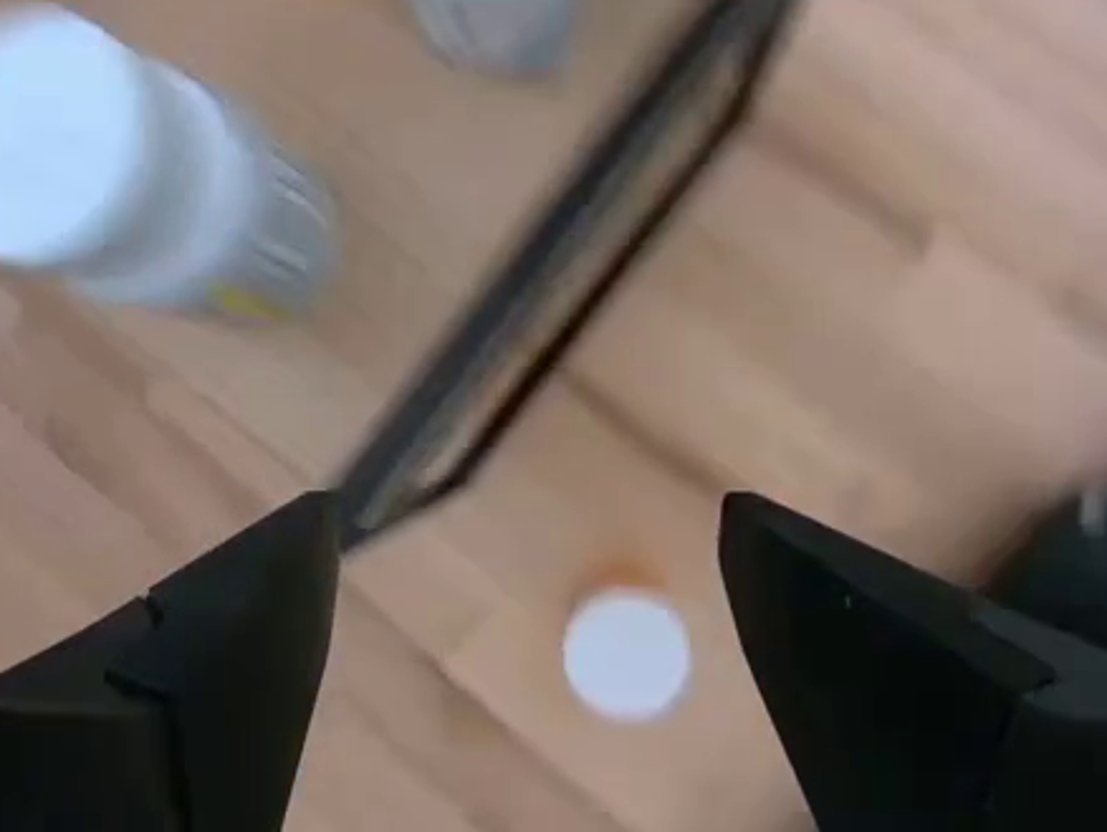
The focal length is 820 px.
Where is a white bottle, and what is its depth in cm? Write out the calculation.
Position in the image: (99, 173)
Endpoints: (68, 282), (183, 77)
Apparent span = √((183 − 68)² + (282 − 77)²) = 235 px
True span ≈ 4.1 cm
Depth = focal length × true span ÷ apparent span = 820 × 4.1 ÷ 235 = 14.3 cm
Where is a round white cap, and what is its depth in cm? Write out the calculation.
Position in the image: (628, 646)
Endpoints: (628, 590), (628, 721)
Apparent span = 721 − 590 = 131 px
True span ≈ 4.7 cm
Depth = focal length × true span ÷ apparent span = 820 × 4.7 ÷ 131 = 29.4 cm
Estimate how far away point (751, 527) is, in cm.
9.7
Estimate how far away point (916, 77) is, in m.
0.343
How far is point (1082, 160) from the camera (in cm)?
33.2
